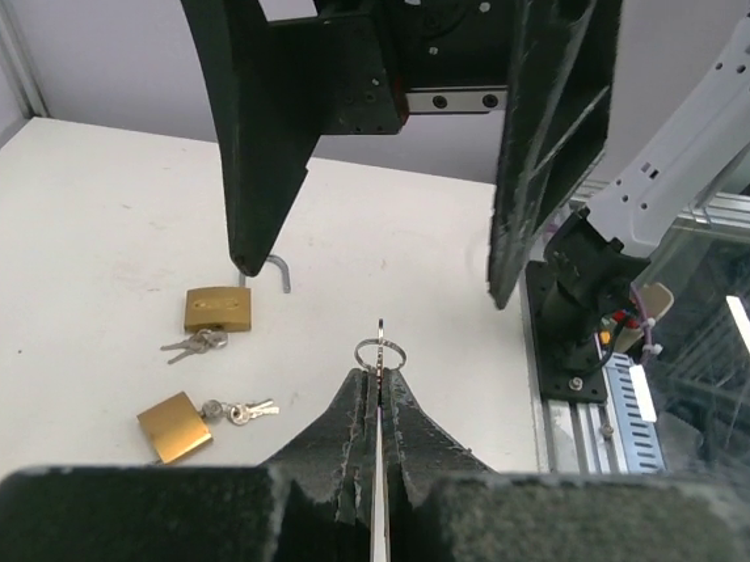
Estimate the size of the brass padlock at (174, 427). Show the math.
Actual span ≈ 4.5 cm
Edges: (151, 441), (198, 414)
Apparent span = √((198 − 151)² + (441 − 414)²) = 54 px
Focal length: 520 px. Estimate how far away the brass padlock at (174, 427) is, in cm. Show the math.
Depth = focal length × actual span / apparent span = 520 × 4.5 / 54 = 43.3 cm
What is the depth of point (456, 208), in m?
0.711
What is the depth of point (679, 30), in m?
0.628
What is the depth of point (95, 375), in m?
0.488
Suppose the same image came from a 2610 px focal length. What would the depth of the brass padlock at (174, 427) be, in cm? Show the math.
Depth = focal length × actual span / apparent span = 2610 × 4.5 / 54 = 217.5 cm
